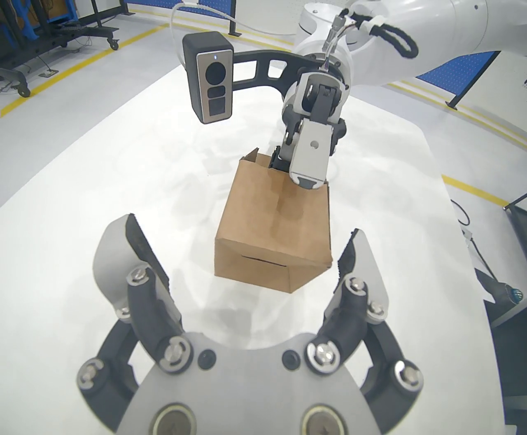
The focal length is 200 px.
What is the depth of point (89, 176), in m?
0.224
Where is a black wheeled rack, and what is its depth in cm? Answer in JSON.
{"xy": [61, 32], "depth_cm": 140.2}
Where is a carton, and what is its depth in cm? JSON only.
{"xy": [273, 218], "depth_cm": 14.5}
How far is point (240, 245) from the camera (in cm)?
13.5
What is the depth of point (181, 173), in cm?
25.3
